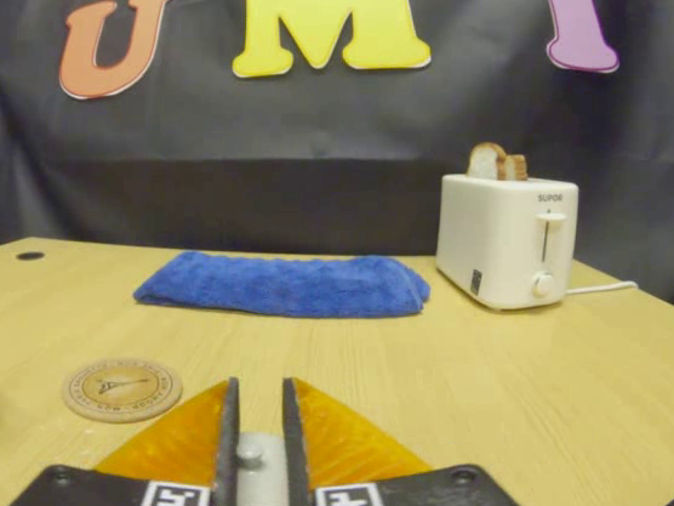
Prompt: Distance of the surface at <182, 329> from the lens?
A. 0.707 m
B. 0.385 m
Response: B. 0.385 m

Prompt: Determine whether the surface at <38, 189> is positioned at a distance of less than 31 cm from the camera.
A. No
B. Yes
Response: A. No

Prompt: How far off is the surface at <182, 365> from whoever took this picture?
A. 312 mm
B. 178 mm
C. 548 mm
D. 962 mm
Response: A. 312 mm

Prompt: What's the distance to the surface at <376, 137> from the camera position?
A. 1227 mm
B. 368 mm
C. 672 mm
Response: C. 672 mm

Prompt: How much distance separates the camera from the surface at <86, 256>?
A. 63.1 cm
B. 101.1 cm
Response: A. 63.1 cm

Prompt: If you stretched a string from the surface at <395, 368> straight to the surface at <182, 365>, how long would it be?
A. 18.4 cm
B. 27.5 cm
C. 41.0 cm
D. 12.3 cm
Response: A. 18.4 cm

